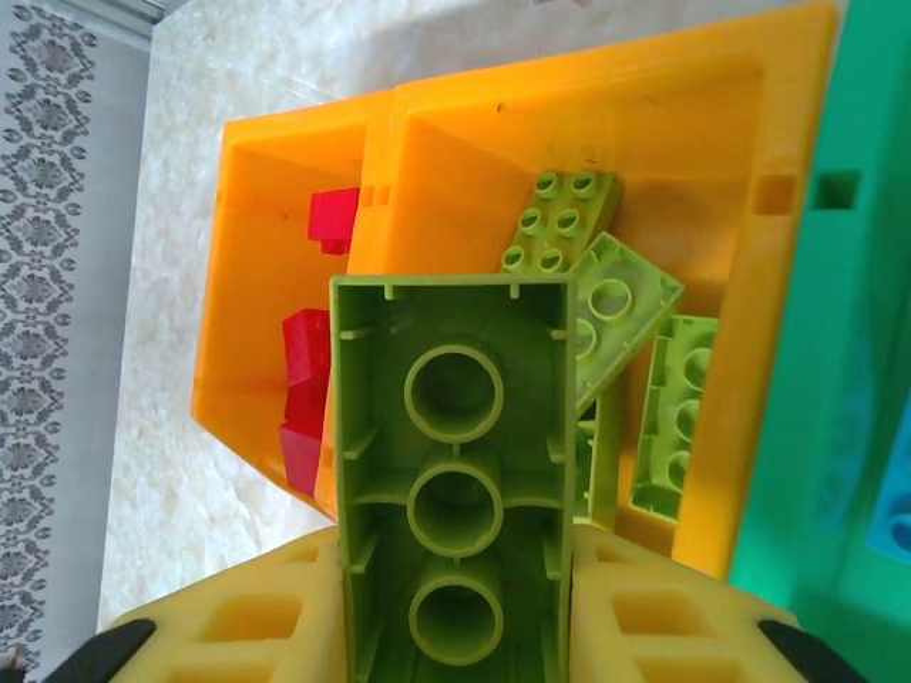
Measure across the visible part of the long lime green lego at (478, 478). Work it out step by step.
Real size ≈ 3.2 cm
Edges: (338, 478), (574, 478)
Size in pixels = 574 − 338 = 236 px
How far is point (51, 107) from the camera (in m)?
0.571
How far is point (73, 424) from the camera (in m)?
0.620
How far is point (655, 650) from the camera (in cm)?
5.7
